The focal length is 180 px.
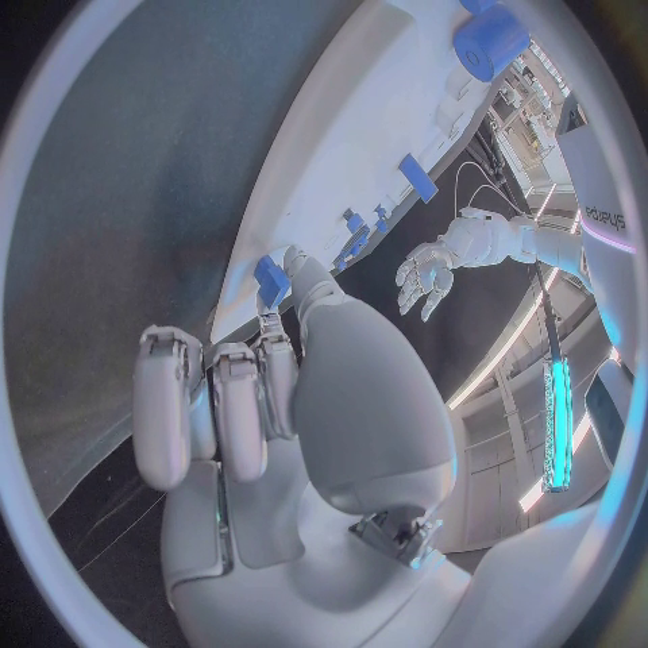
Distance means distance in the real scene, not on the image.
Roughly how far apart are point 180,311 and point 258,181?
76mm

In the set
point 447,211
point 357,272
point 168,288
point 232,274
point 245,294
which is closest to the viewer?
point 168,288

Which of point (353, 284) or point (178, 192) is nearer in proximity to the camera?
point (178, 192)

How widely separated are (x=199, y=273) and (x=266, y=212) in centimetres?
4.5

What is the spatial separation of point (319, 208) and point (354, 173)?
2.7 centimetres

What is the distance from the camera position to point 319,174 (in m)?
0.072

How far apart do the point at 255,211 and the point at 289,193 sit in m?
0.018

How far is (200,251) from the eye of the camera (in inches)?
2.96

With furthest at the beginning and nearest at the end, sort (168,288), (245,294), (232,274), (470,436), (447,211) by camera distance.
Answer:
(470,436)
(447,211)
(245,294)
(232,274)
(168,288)

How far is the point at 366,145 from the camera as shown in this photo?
0.074 m

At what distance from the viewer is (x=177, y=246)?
0.201ft

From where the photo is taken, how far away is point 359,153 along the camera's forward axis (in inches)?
3.03

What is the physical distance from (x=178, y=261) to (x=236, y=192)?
0.119 ft

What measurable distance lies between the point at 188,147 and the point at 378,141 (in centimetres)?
9.0

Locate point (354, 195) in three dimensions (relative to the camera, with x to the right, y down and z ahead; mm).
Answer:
(28, -77, 122)

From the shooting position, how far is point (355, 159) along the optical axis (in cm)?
8.0

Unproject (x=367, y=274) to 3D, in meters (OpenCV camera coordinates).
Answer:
(0.275, -0.214, 0.957)

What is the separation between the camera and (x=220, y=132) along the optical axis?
4.1 centimetres

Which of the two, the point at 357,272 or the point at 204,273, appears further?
the point at 357,272

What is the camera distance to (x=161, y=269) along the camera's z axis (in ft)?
0.200

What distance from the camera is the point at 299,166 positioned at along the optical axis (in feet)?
0.206

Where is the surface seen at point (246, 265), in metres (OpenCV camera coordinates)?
(-0.044, -0.029, 0.107)

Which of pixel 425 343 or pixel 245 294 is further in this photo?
pixel 425 343
